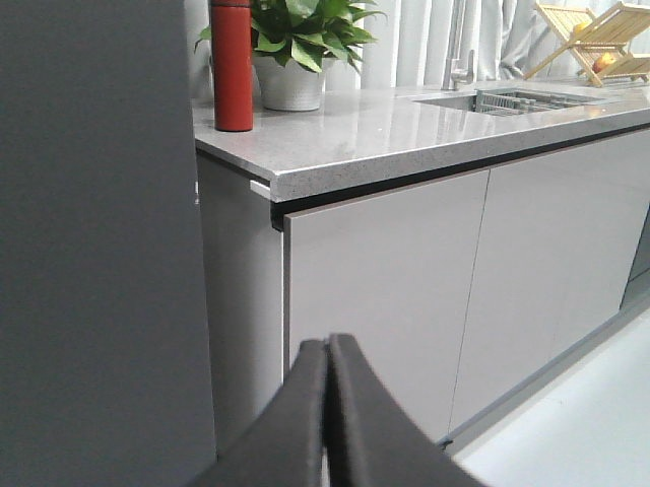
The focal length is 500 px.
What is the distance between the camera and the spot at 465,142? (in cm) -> Somewhere near 91.2 centimeters.
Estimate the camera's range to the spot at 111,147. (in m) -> Close to 0.454 meters.
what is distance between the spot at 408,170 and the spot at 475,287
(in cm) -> Approximately 41.7 centimeters.
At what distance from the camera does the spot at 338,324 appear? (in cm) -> It's roughly 84.7 centimeters from the lens.
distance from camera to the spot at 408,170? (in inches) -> Looks like 32.8 inches.
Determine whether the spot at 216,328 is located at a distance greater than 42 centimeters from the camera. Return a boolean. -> true
